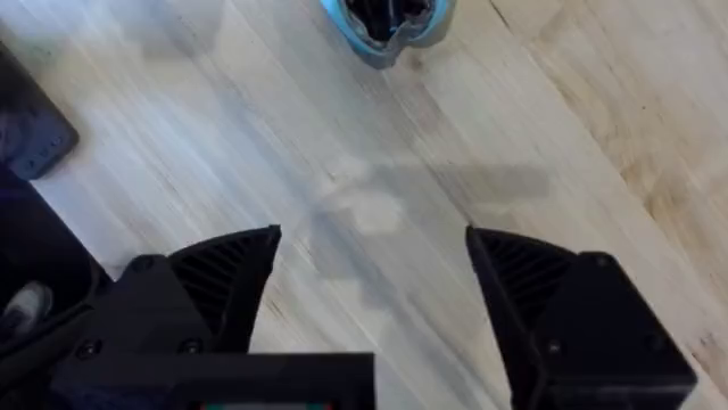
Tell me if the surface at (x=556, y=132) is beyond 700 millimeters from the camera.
No.
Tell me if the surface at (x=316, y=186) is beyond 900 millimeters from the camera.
No.
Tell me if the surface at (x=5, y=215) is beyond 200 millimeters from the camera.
Yes.
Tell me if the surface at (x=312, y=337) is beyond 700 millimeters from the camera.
No.
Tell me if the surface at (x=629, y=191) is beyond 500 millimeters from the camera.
No.
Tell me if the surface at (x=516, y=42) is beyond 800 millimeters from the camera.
No.
